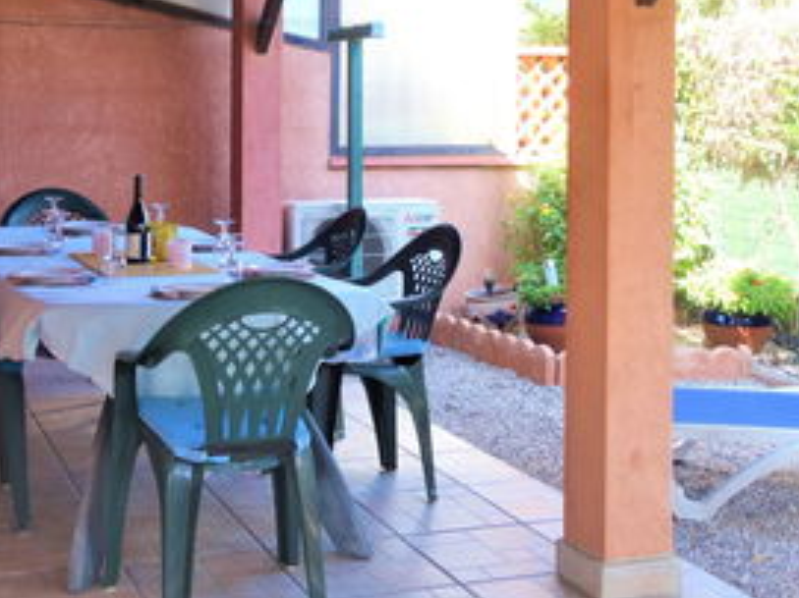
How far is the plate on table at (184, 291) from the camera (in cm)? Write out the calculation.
Edges: (150, 292), (213, 291)
Physical span: about 17.6 cm
Span in the image = sqrt((213 - 150)^2 + (292 - 291)^2) = 63 px
Focal length: about 1250 px
Distance from the camera = focal length * physical span / span in the image = 1250 * 17.6 / 63 = 349.2 cm
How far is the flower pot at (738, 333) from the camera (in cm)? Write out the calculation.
Edges: (701, 324), (775, 331)
Physical span: about 40.0 cm
Span in the image = sqrt((775 - 701)^2 + (331 - 324)^2) = 74 px
Distance from the camera = focal length * physical span / span in the image = 1250 * 40.0 / 74 = 675.7 cm
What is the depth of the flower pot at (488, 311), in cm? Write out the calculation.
Edges: (463, 309), (519, 309)
Physical span: about 33.0 cm
Span in the image = 519 - 463 = 56 px
Distance from the camera = focal length * physical span / span in the image = 1250 * 33.0 / 56 = 736.6 cm
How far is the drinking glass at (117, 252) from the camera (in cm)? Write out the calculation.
Edges: (116, 224), (114, 275)
Physical span: about 16.7 cm
Span in the image = sqrt((116 - 114)^2 + (275 - 224)^2) = 51 px
Distance from the camera = focal length * physical span / span in the image = 1250 * 16.7 / 51 = 409.3 cm
